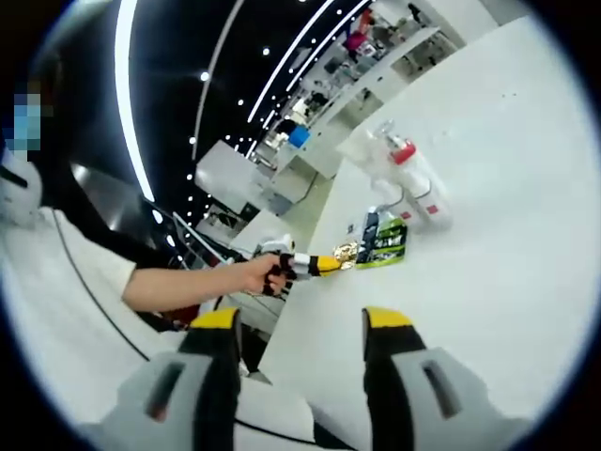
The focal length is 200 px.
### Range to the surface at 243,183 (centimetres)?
About 437.2 cm

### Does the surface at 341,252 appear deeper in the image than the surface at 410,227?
Yep

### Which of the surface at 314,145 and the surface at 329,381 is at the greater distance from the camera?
The surface at 314,145

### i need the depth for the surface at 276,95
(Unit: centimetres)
About 483.3 cm

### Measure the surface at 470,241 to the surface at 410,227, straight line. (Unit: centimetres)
About 12.3 cm

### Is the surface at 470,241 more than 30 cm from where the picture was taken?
Nope

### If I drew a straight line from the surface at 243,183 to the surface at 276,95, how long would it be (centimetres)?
About 290.8 cm

